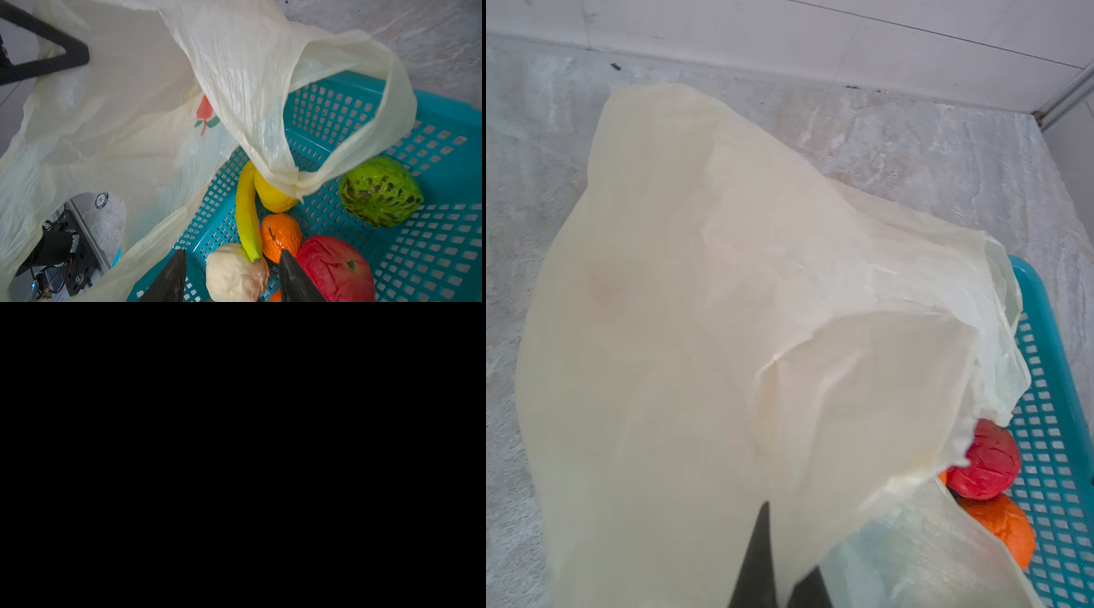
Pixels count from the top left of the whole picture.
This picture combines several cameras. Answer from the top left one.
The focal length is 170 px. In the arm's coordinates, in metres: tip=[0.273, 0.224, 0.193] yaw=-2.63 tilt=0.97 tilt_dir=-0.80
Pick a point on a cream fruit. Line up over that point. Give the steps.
Cream fruit: at (235, 272)
Spot straight below the gripper: (269, 253)
Error right in the image ≈ -0.037 m
Error up in the image ≈ -0.018 m
Image right, in the arm's axes = (cos(yaw), sin(yaw)) = (cos(-2.63), sin(-2.63)) = (-0.872, -0.490)
Image up, in the arm's axes = (-sin(yaw), cos(yaw)) = (0.490, -0.872)
Move = error right * image right + error up * image up = -0.037 * (-0.872, -0.490) + (-0.018) * (0.490, -0.872) = (0.023, 0.034) m
New position = tip + move = (0.273, 0.224) + (0.023, 0.034) = (0.296, 0.258) m
Length of the move = sqrt(0.023^2 + 0.034^2) = 0.041 m
Lined up to begin with (within 0.02 m)? 0.041 >= 0.02, so no
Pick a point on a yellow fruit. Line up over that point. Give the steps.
Yellow fruit: at (273, 199)
Spot straight below the gripper: (269, 253)
Error right in the image ≈ 0.013 m
Error up in the image ≈ 0.057 m
Image right, in the arm's axes = (cos(yaw), sin(yaw)) = (cos(-2.63), sin(-2.63)) = (-0.872, -0.490)
Image up, in the arm's axes = (-sin(yaw), cos(yaw)) = (0.490, -0.872)
Move = error right * image right + error up * image up = 0.013 * (-0.872, -0.490) + 0.057 * (0.490, -0.872) = (0.017, -0.056) m
New position = tip + move = (0.273, 0.224) + (0.017, -0.056) = (0.290, 0.168) m
Length of the move = sqrt(0.017^2 + (-0.056)^2) = 0.059 m
Lined up to begin with (within 0.02 m)? 0.059 >= 0.02, so no
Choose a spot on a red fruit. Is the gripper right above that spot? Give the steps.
Red fruit: at (336, 267)
Spot straight below the gripper: (269, 253)
Error right in the image ≈ 0.067 m
Error up in the image ≈ -0.011 m
Image right, in the arm's axes = (cos(yaw), sin(yaw)) = (cos(-2.63), sin(-2.63)) = (-0.872, -0.490)
Image up, in the arm's axes = (-sin(yaw), cos(yaw)) = (0.490, -0.872)
Move = error right * image right + error up * image up = 0.067 * (-0.872, -0.490) + (-0.011) * (0.490, -0.872) = (-0.064, -0.023) m
New position = tip + move = (0.273, 0.224) + (-0.064, -0.023) = (0.209, 0.201) m
Length of the move = sqrt((-0.064)^2 + (-0.023)^2) = 0.068 m
Lined up (within 0.02 m)? 0.068 >= 0.02, so no
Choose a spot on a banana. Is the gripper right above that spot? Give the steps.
Banana: at (246, 209)
Spot straight below the gripper: (269, 253)
Error right in the image ≈ -0.024 m
Error up in the image ≈ 0.048 m
Image right, in the arm's axes = (cos(yaw), sin(yaw)) = (cos(-2.63), sin(-2.63)) = (-0.872, -0.490)
Image up, in the arm's axes = (-sin(yaw), cos(yaw)) = (0.490, -0.872)
Move = error right * image right + error up * image up = -0.024 * (-0.872, -0.490) + 0.048 * (0.490, -0.872) = (0.044, -0.030) m
New position = tip + move = (0.273, 0.224) + (0.044, -0.030) = (0.317, 0.194) m
Length of the move = sqrt(0.044^2 + (-0.030)^2) = 0.053 m
Lined up (within 0.02 m)? 0.053 >= 0.02, so no
